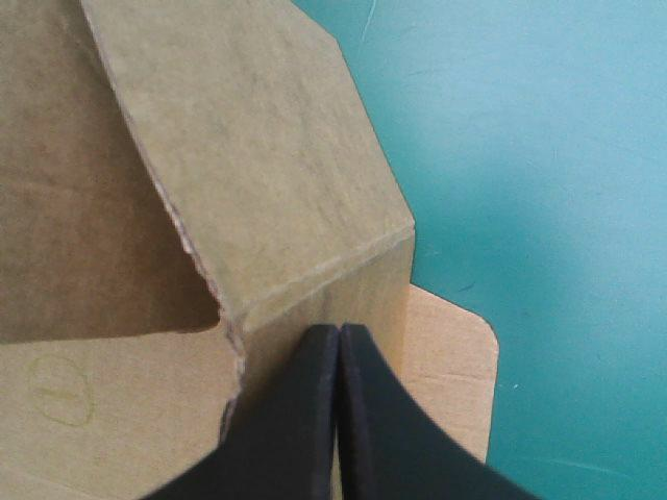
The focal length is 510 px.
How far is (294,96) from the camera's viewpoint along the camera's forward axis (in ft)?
0.560

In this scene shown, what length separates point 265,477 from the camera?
63mm

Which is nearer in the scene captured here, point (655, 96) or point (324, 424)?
point (324, 424)

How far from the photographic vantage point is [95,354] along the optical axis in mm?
311

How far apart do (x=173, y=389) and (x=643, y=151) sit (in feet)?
0.873

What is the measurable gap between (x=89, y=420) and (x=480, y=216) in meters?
0.260

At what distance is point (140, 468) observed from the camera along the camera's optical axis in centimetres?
30.7

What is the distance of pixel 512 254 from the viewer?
0.238 m

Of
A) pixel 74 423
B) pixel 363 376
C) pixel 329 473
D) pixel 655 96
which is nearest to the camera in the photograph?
pixel 329 473

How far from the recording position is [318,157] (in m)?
0.166

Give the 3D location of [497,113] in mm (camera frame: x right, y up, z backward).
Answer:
(75, 51, -234)

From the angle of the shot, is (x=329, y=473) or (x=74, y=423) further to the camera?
(x=74, y=423)

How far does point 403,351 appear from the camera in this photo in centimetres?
25.9

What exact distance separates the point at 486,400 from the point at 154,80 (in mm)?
213

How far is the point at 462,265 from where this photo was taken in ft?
0.805

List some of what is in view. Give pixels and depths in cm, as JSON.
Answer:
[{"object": "box", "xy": [349, 198], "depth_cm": 17.7}]

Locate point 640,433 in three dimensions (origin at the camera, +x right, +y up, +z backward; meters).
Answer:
(0.136, -0.092, -0.229)

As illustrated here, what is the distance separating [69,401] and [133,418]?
0.152ft
